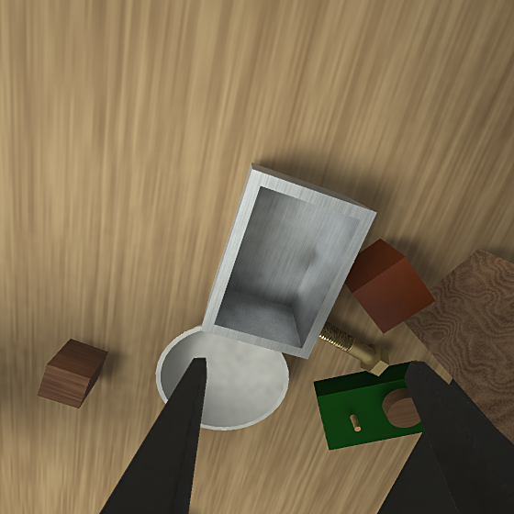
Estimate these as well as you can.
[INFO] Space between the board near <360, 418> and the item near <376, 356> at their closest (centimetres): 0.7 cm
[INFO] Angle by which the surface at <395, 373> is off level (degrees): 90 degrees
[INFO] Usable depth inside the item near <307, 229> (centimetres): 4.4 cm
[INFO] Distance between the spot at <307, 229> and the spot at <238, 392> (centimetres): 13.0 cm
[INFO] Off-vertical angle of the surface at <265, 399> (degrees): 27 degrees
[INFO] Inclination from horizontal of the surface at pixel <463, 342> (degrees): 90 degrees
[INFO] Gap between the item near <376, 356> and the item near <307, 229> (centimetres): 1.2 cm
